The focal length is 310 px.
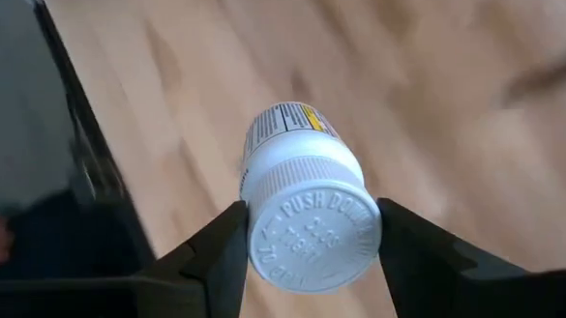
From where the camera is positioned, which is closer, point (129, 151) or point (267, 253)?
point (267, 253)

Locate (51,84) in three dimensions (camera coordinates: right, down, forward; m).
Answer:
(-0.329, -0.106, 0.443)

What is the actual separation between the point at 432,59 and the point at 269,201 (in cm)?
32.3

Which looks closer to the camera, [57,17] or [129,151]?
[129,151]

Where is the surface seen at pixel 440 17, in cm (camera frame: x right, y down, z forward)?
(17.2, -15.4, 34.1)

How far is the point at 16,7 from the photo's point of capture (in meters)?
0.470

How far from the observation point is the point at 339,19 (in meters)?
0.375

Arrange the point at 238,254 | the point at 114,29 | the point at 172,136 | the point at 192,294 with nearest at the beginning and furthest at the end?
the point at 192,294 < the point at 238,254 < the point at 172,136 < the point at 114,29

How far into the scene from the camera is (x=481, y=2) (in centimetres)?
33.5

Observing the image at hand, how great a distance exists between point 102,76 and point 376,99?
365 millimetres

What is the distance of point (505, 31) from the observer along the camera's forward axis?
1.066ft

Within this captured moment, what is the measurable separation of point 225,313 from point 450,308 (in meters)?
0.049

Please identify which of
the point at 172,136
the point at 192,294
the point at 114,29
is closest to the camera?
the point at 192,294

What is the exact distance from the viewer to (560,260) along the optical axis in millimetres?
297

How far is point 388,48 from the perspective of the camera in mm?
357

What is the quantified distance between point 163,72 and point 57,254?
0.276 metres

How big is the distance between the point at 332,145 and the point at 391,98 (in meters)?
0.263

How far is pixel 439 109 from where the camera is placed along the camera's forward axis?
0.330 metres

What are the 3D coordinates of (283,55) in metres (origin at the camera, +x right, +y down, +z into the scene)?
(0.000, -0.126, 0.384)

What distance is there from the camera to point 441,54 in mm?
336

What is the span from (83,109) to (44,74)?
0.094 meters

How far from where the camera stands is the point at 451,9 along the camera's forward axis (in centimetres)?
34.0

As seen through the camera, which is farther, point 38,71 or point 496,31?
point 38,71
